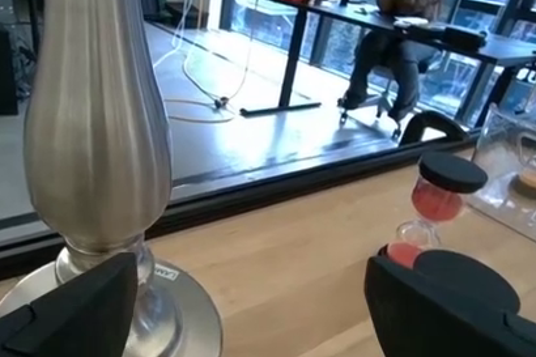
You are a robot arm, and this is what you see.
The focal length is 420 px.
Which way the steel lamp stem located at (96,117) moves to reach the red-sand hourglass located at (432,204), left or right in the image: right.
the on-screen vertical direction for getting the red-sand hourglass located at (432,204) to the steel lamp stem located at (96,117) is up
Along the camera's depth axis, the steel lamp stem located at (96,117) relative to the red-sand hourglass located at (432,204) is closer.
